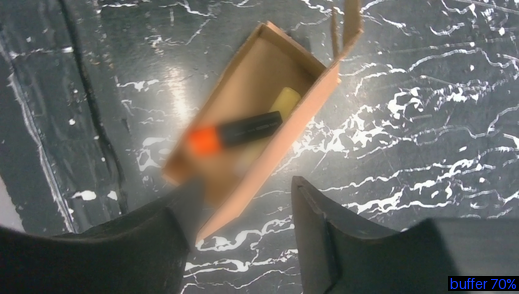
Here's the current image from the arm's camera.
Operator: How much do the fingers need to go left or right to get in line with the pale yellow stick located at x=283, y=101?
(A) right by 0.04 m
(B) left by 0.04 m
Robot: A
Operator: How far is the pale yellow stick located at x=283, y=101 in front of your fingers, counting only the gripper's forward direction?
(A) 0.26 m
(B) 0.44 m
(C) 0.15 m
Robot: C
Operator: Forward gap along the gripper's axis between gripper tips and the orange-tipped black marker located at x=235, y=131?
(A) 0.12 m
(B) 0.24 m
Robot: A
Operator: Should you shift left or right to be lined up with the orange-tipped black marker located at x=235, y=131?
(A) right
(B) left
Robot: B
